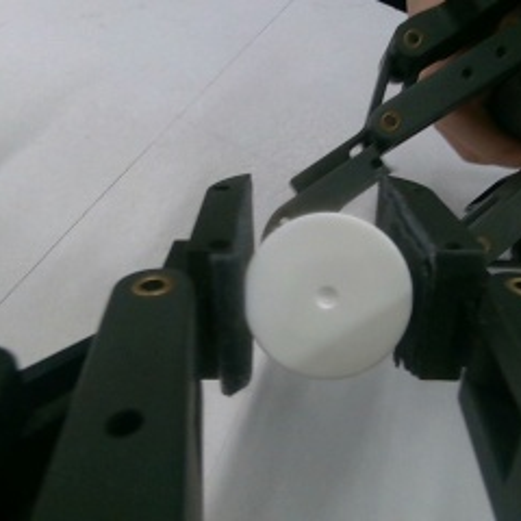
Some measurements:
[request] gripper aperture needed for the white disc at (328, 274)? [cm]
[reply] 2.9
